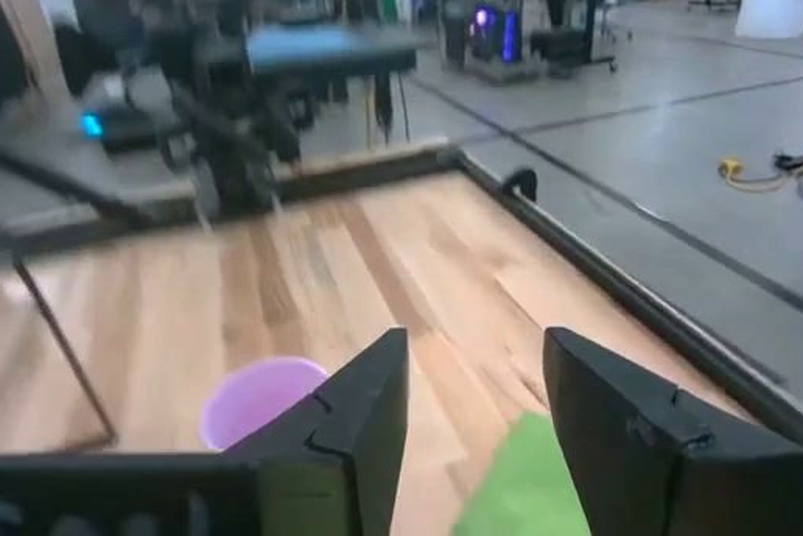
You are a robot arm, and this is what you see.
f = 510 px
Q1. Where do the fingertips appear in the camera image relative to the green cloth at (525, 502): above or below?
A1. above

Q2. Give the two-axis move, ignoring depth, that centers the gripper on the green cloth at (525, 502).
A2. right by 50 mm, down by 195 mm

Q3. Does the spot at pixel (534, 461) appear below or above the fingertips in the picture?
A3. below

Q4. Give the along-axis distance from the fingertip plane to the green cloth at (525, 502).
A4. 142 mm

